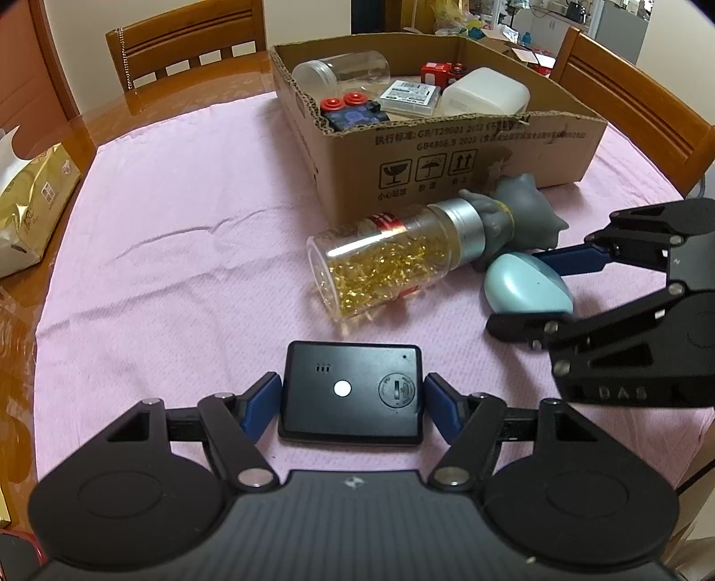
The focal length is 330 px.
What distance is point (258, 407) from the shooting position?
11.2 centimetres

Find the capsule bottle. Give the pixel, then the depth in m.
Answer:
[384, 264], 0.161 m

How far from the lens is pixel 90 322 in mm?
174

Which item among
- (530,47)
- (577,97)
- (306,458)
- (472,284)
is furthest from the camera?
(530,47)

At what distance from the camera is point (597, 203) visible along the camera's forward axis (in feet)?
0.809

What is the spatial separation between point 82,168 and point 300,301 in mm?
358

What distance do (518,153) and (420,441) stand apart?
197mm

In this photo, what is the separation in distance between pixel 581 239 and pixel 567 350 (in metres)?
0.156

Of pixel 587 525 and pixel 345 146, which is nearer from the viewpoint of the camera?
pixel 587 525

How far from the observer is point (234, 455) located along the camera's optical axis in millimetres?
66

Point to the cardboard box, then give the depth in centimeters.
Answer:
(469,151), 18.4 centimeters

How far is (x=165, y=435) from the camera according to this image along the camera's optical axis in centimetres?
7.1

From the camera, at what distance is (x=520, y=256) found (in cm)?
18.1

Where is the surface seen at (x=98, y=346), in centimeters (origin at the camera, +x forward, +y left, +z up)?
(16.6, 16.3, -2.9)

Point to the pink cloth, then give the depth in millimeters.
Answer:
[170,233], 215 millimeters

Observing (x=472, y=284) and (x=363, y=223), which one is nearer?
(x=363, y=223)

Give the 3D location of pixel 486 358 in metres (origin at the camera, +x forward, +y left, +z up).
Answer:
(0.169, -0.073, -0.031)

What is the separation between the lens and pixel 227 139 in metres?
0.281

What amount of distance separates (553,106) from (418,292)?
25.3cm

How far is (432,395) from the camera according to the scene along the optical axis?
0.132 m
